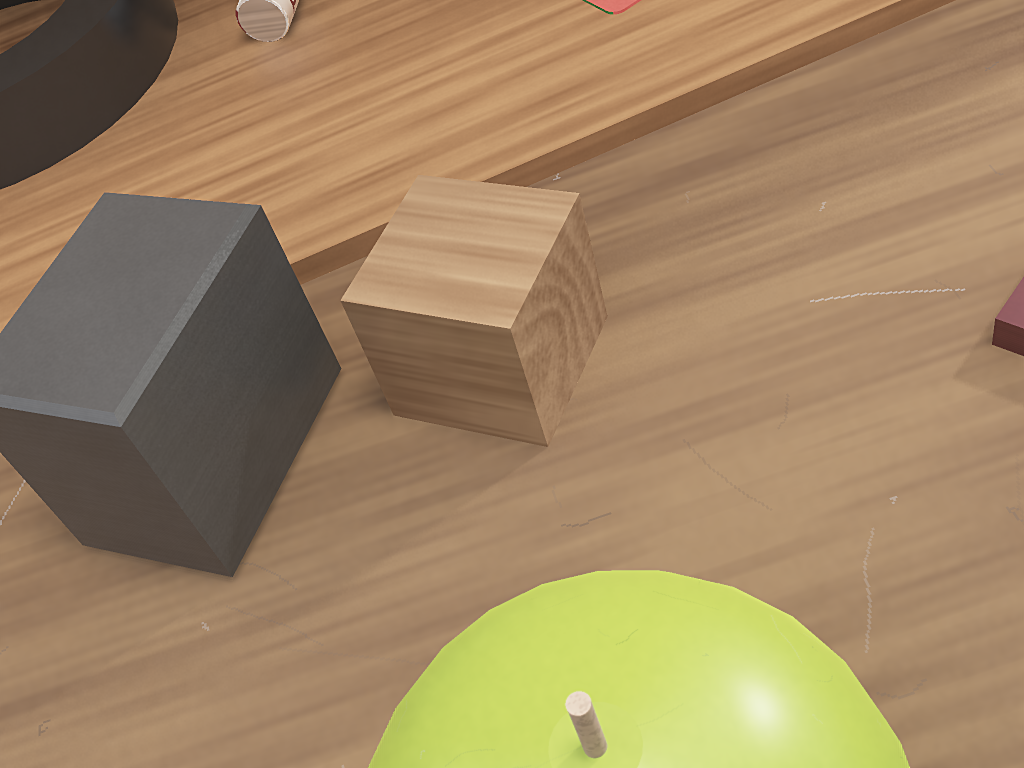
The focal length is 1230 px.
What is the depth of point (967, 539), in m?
0.202
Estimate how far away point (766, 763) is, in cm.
12.5
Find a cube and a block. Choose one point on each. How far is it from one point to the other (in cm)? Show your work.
Cube: pixel (480, 306), depth ~ 21.2 cm
Block: pixel (163, 379), depth ~ 20.1 cm
Offset across the image ~ 5.3 cm
Depth offset = 21.2 - 20.1 = 1.1 cm
Straight-line distance = sqrt(offset across the image**2 + depth offset**2) = sqrt(5.3**2 + 1.1**2) = 5.4 cm
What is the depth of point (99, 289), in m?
0.213
